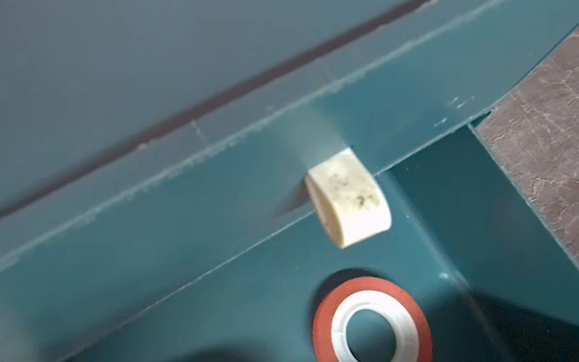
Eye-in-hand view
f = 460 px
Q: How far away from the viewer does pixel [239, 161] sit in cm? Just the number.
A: 8.6
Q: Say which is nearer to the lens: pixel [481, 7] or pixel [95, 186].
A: pixel [95, 186]
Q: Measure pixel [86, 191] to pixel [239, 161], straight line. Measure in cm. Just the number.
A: 3.0
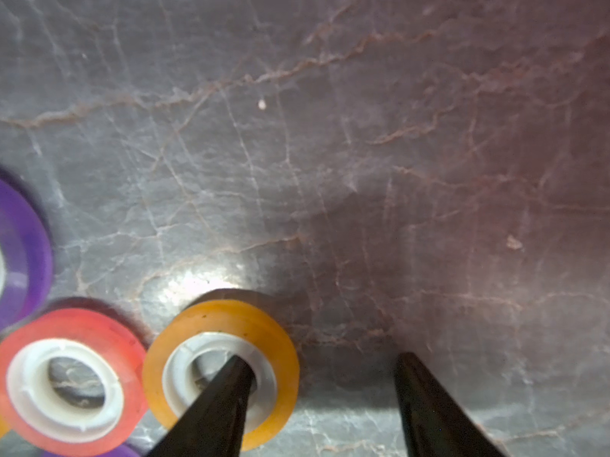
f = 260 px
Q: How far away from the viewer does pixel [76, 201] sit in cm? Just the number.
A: 9.0
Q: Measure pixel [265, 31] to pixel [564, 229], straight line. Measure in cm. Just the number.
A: 11.6
